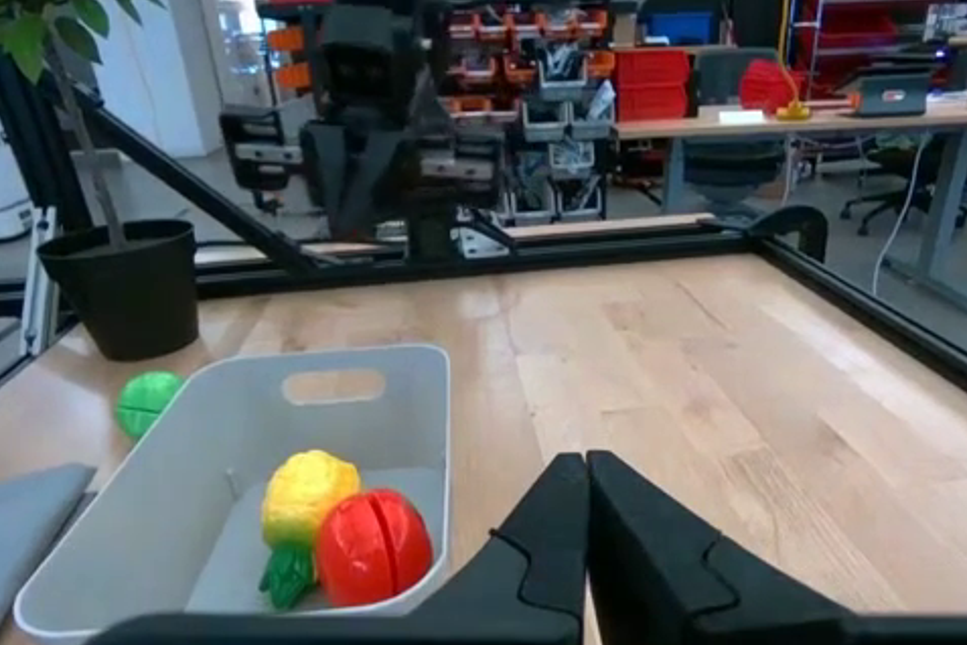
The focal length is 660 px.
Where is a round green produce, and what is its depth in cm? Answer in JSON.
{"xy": [146, 394], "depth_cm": 41.2}
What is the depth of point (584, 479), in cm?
9.2
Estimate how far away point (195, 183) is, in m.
0.651
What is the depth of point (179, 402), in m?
0.328
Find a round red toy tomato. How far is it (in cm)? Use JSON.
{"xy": [374, 536], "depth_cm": 27.5}
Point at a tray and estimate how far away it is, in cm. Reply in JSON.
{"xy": [161, 552], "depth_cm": 29.2}
